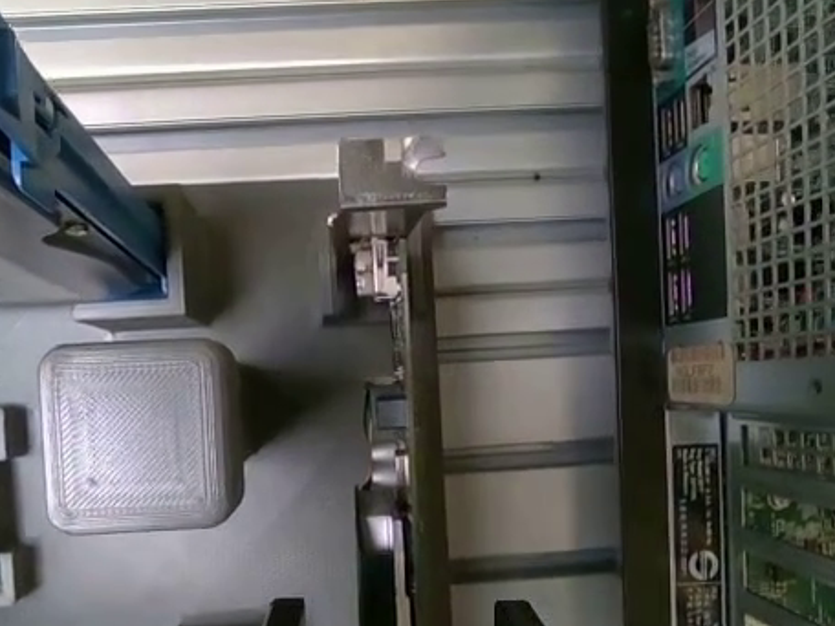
Should a gripper that must stay clear of the gpu avoid moving left from the grey square block at <143, 436>, as seen by the camera?
[A] no
[B] yes
A
If an object sitting exactly at the photo's centre swapped places with the grey square block at <143, 436>, which way would that object move, right or left?
[A] left
[B] right
A
First claim: the grey square block at <143, 436> is not nearer the camera than the gpu. Second claim: the gpu is not nearer the camera than the grey square block at <143, 436>. Which is mistaken, the first claim or the second claim?
[A] the second claim
[B] the first claim
B
Trimming the image upward from its lower edge, which of the grey square block at <143, 436> or the gpu is the last to be trimmed off?
[A] the grey square block
[B] the gpu
A
